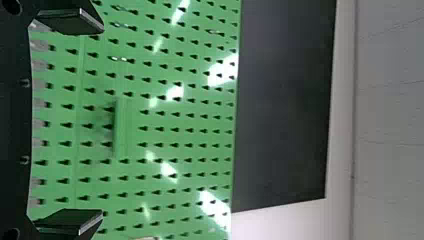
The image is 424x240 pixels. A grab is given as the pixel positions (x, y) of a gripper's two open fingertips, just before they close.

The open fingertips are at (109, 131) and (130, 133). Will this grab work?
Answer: Yes

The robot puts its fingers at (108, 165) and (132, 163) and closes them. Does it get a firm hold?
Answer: No

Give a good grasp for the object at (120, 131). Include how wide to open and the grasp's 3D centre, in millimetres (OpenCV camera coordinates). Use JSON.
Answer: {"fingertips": [[110, 128], [130, 127]], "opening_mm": 52, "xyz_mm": [-252, 16, 587]}

